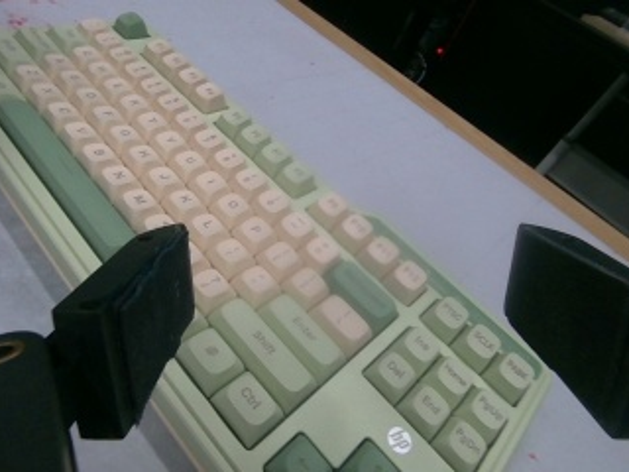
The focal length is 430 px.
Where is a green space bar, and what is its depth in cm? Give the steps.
Pixel: (103, 229)
Endpoints: (46, 186), (77, 162)
Span in the image = sqrt((77 - 46)^2 + (186 - 162)^2) = 39 px
True span: about 1.8 cm
Distance from the camera = focal length * true span / span in the image = 430 * 1.8 / 39 = 19.8 cm
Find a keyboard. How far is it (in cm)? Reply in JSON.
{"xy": [346, 368], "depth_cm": 18.2}
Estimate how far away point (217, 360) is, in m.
0.161
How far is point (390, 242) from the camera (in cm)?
22.5
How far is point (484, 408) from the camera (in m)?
0.179
